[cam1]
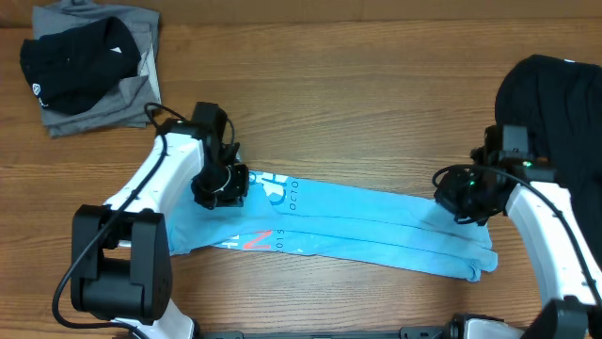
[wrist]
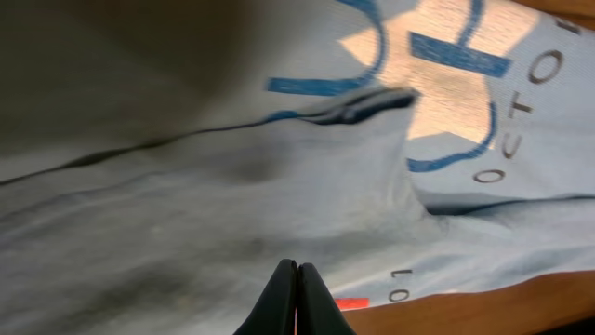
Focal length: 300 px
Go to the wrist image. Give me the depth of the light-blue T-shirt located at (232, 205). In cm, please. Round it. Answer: roughly 12 centimeters
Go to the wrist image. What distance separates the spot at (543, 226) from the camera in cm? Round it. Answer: roughly 18 centimeters
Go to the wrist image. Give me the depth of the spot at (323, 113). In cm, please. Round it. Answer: roughly 11 centimeters
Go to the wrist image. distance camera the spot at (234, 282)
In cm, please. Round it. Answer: roughly 14 centimeters
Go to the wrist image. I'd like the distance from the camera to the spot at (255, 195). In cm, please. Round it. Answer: roughly 12 centimeters
